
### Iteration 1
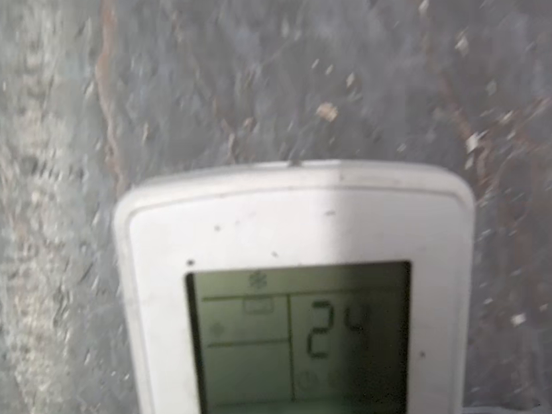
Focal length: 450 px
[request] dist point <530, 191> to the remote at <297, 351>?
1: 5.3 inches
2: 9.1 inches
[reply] 1
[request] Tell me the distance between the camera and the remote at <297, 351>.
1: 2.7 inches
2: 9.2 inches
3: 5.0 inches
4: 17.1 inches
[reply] 1

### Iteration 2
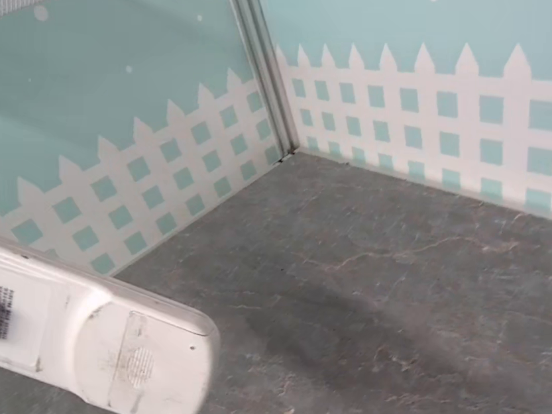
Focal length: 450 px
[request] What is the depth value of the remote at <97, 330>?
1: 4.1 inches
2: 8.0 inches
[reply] 2

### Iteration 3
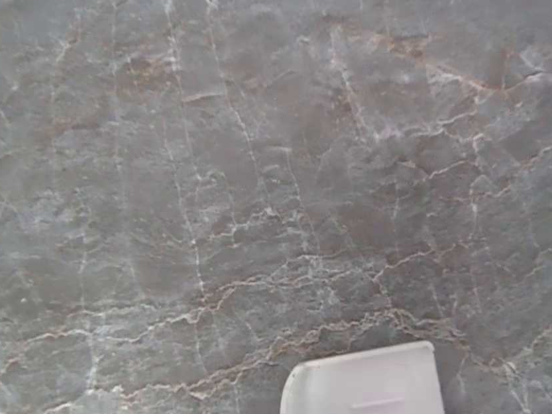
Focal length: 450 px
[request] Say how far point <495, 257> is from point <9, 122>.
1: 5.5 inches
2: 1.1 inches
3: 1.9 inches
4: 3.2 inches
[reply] 1
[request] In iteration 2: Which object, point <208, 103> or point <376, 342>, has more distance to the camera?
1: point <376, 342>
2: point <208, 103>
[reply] 2
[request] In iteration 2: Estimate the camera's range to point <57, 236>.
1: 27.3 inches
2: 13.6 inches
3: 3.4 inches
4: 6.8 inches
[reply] 1

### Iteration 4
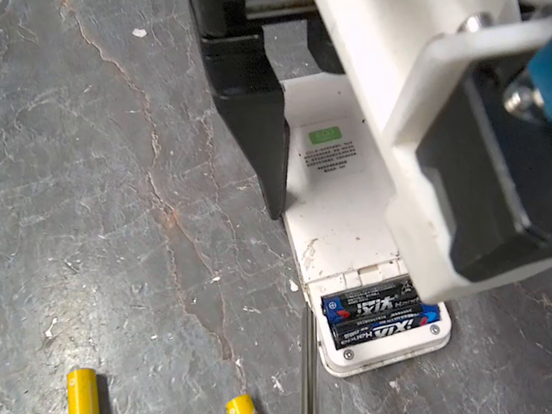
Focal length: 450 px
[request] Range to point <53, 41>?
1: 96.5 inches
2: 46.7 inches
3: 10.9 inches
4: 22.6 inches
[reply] 3
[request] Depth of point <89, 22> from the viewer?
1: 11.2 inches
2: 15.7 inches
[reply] 1
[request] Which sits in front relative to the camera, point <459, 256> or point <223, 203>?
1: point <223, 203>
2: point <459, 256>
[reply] 2

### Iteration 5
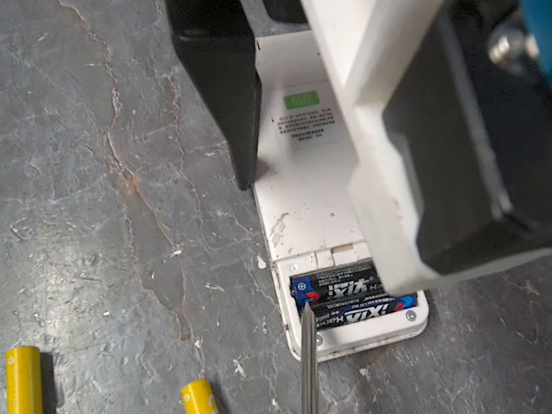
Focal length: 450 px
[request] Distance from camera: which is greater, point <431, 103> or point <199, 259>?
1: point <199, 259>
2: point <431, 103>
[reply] 1
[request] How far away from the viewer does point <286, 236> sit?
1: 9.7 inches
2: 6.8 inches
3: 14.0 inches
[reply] 2
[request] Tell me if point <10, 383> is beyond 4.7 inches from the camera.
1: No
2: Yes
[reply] 2
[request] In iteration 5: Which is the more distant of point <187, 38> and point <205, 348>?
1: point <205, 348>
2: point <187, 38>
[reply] 1
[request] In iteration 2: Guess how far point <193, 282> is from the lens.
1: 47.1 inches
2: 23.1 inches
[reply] 2
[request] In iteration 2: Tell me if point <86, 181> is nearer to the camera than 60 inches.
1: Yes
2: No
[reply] 1
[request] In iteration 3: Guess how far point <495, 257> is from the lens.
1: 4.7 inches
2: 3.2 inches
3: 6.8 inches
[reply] 1
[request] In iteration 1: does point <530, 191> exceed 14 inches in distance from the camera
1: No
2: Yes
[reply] 1
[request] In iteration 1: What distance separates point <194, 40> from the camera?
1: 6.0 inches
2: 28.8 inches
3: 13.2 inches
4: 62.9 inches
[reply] 1
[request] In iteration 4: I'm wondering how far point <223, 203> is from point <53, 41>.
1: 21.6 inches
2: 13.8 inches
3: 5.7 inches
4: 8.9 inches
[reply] 3
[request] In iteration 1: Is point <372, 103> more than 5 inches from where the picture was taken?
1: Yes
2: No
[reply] 1
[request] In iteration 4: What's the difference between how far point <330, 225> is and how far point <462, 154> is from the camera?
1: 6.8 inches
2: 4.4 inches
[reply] 2
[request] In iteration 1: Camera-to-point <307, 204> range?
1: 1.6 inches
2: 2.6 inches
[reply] 2
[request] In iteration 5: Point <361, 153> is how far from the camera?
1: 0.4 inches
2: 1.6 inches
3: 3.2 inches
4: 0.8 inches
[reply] 3
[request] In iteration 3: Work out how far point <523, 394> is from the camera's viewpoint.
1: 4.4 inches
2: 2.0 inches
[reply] 1
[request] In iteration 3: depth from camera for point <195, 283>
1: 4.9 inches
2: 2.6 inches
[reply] 1
